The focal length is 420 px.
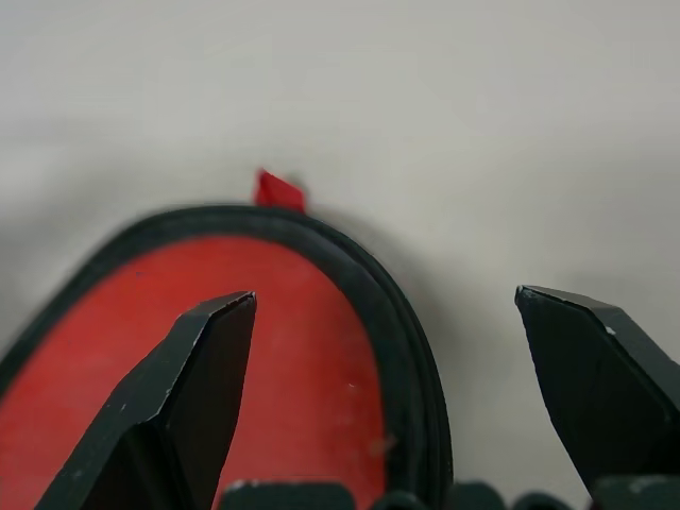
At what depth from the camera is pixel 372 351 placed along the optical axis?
127mm

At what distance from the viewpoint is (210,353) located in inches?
2.85

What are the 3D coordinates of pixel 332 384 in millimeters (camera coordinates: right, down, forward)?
(-1, 38, 124)

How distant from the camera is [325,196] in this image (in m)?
0.182

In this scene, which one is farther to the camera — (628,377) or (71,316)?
(71,316)

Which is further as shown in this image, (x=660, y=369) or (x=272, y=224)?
(x=272, y=224)

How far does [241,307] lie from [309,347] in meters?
0.045

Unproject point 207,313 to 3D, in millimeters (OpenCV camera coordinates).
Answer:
(-24, 11, 78)

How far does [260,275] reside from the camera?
153 mm

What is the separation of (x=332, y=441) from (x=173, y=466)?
64 mm

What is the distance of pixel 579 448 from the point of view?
2.95 inches

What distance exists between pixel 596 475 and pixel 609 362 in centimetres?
2.0

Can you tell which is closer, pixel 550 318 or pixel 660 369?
pixel 660 369

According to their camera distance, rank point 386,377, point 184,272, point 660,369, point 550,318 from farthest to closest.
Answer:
point 184,272
point 386,377
point 550,318
point 660,369

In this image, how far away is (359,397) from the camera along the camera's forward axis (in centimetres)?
12.1

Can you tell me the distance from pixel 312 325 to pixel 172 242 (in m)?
0.079

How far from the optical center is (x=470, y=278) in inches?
5.78

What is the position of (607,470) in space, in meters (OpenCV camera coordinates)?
(0.045, 0.036, 0.069)

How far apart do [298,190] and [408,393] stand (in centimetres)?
9.9

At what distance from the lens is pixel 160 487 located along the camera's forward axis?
2.36 inches

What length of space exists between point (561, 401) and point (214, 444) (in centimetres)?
6.6

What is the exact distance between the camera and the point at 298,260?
151 mm

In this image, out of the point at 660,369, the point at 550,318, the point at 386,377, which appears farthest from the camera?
the point at 386,377
